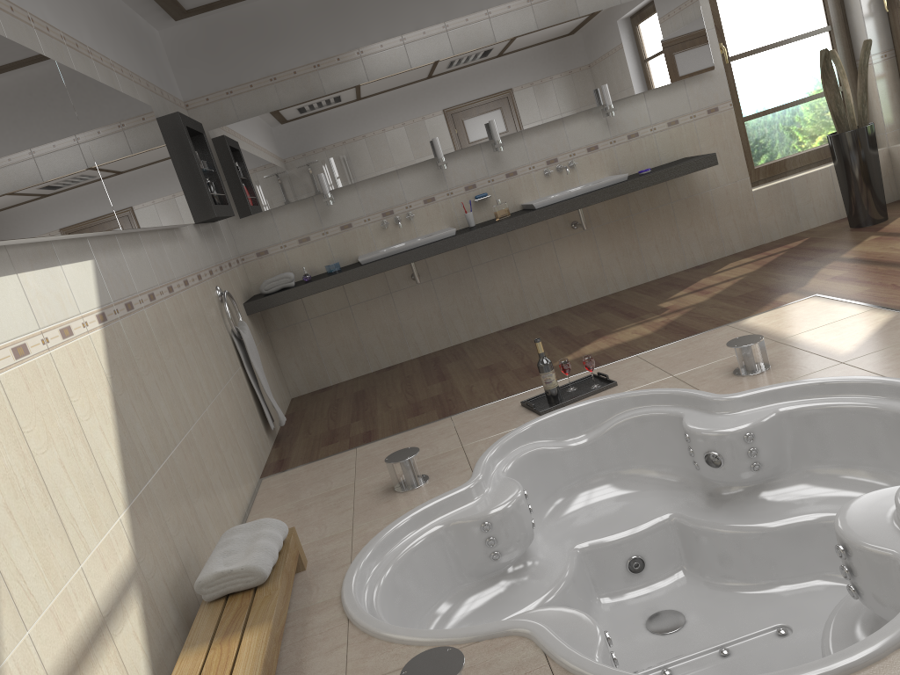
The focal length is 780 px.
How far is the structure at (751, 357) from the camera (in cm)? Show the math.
Edge pixels: (743, 335), (752, 375)
True size ~ 16.9 cm
Size in the image = sqrt((752 - 743)**2 + (375 - 335)**2) = 41 px
Distance = focal length * true size / size in the image = 780 * 16.9 / 41 = 321.5 cm
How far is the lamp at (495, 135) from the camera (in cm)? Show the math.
Edge pixels: (490, 120), (500, 151)
True size ~ 22.6 cm
Size in the image = sqrt((500 - 490)**2 + (151 - 120)**2) = 33 px
Distance = focal length * true size / size in the image = 780 * 22.6 / 33 = 534.2 cm
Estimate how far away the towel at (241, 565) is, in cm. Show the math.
Edge pixels: (263, 518), (215, 600)
True size ~ 30.6 cm
Size in the image = sqrt((263 - 215)**2 + (600 - 518)**2) = 95 px
Distance = focal length * true size / size in the image = 780 * 30.6 / 95 = 251.2 cm
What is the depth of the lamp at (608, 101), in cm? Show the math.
Edge pixels: (604, 84), (611, 116)
True size ~ 22.0 cm
Size in the image = sqrt((611 - 604)**2 + (116 - 84)**2) = 33 px
Distance = focal length * true size / size in the image = 780 * 22.0 / 33 = 520.0 cm
